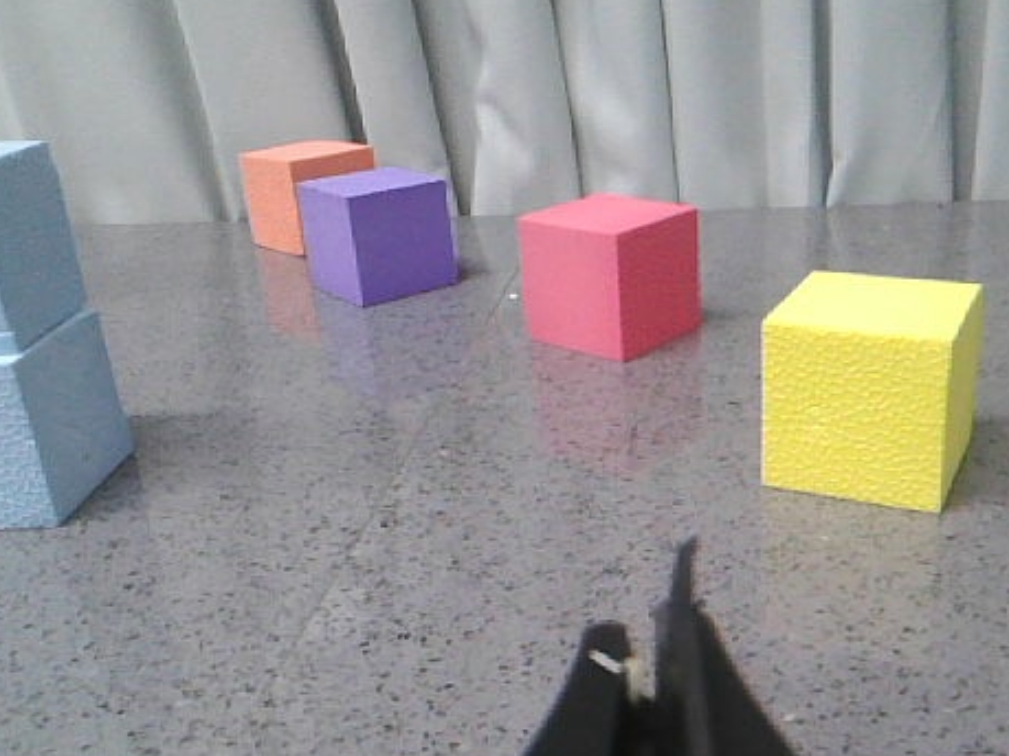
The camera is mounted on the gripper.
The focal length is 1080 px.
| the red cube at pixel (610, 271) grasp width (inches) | 3.2 |
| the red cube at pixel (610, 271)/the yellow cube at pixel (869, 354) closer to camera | yellow cube |
